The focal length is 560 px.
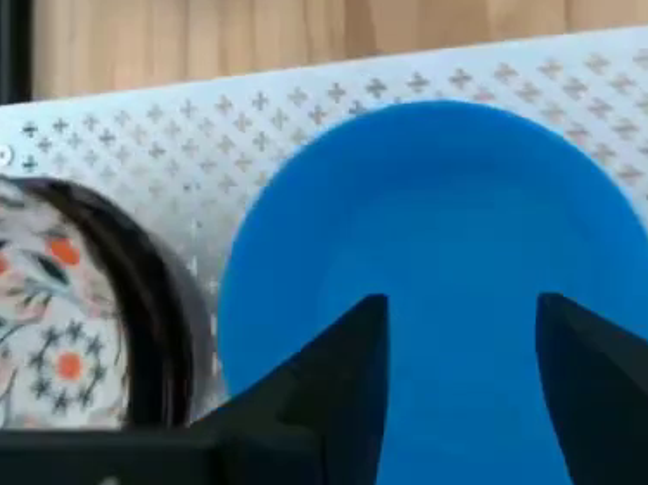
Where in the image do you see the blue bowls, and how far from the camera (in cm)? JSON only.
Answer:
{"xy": [446, 283], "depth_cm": 17.2}

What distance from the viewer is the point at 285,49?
372 mm

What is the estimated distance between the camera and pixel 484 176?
158 millimetres

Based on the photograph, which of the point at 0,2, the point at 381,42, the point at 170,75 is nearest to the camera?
the point at 381,42

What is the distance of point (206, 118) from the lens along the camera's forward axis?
238 mm

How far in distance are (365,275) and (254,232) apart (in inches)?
1.47

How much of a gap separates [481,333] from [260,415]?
0.398 feet

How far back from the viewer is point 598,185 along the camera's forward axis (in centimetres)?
14.1

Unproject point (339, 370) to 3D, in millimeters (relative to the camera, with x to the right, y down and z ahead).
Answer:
(2, 17, 73)

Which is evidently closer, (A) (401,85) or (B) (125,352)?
(B) (125,352)

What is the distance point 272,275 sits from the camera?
170 millimetres

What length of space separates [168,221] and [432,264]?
12.1 centimetres

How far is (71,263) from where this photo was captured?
173mm

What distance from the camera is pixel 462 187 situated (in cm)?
16.2

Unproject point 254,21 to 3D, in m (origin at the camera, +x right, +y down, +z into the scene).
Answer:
(-0.045, -0.148, 0.381)

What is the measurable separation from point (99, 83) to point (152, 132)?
0.684ft

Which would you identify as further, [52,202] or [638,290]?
[52,202]

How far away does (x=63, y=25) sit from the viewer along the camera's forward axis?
436mm
